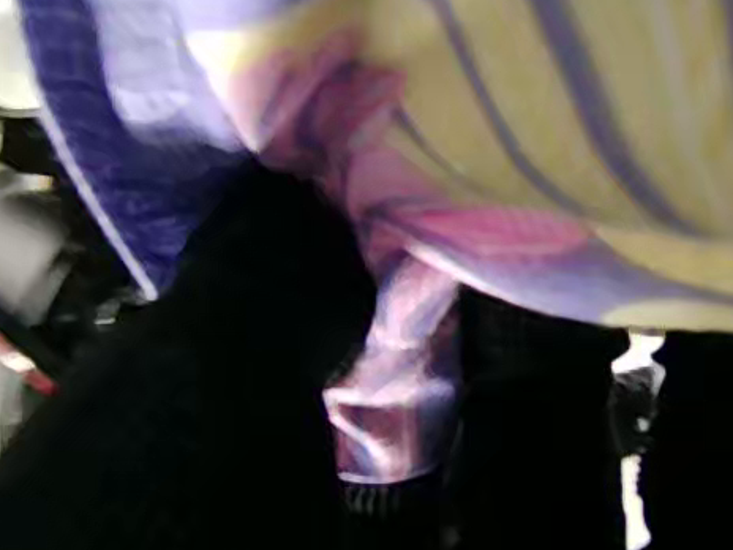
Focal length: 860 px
(1) camera to the spot at pixel <45, 192> distance pls
Options: 22.6cm | 10.8cm
Solution: 22.6cm
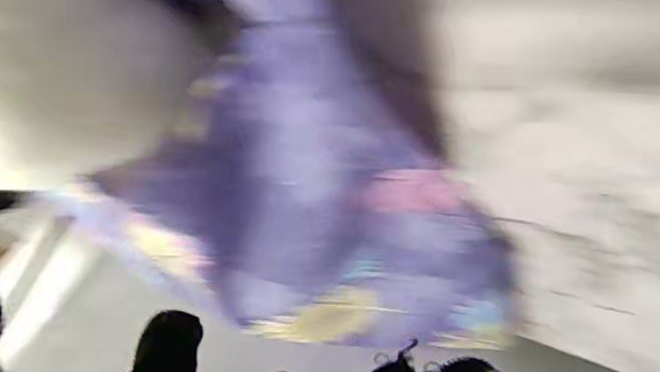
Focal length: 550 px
(2) camera to the spot at pixel <550, 267> distance pls
Options: 34.6cm | 15.7cm
Solution: 34.6cm
